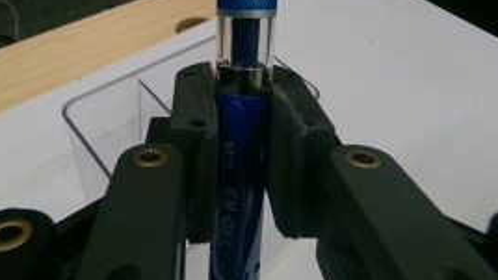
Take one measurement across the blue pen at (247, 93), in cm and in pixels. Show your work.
True size ≈ 1.3 cm
Endpoints: (216, 93), (268, 94)
Size in pixels = sqrt((268 - 216)^2 + (94 - 93)^2) = 52 px
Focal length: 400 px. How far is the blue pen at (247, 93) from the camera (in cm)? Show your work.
Depth = focal length * true size / size in pixels = 400 * 1.3 / 52 = 10.0 cm
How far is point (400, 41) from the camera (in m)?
0.420
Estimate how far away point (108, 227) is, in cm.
5.7
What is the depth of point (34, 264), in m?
0.056
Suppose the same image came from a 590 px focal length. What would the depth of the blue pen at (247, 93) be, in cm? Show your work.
Depth = focal length * true size / size in pixels = 590 * 1.3 / 52 = 14.8 cm
